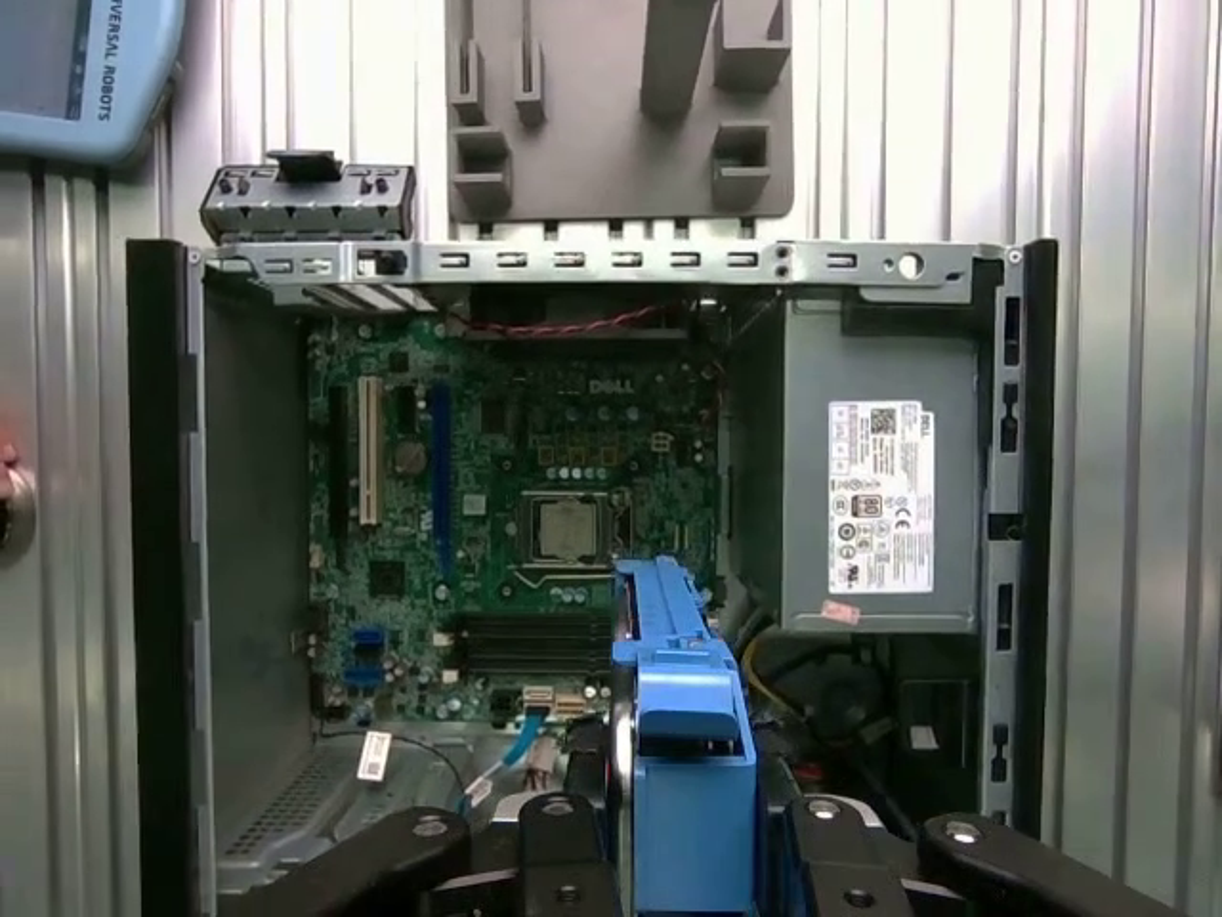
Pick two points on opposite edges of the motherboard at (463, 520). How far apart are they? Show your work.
Real size ≈ 24.2 cm
Opposite edges: (311, 518), (718, 524)
Size in pixels = √((718 − 311)² + (524 − 518)²) = 407 px
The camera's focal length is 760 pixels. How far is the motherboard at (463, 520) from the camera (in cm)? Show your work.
Distance from the camera = focal length × real size / size in pixels = 760 × 24.2 / 407 = 45.2 cm
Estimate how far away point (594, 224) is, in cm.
45.6
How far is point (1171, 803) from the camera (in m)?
0.465
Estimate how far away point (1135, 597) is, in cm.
46.0
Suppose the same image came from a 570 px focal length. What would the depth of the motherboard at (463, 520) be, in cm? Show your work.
Distance from the camera = focal length × real size / size in pixels = 570 × 24.2 / 407 = 33.9 cm
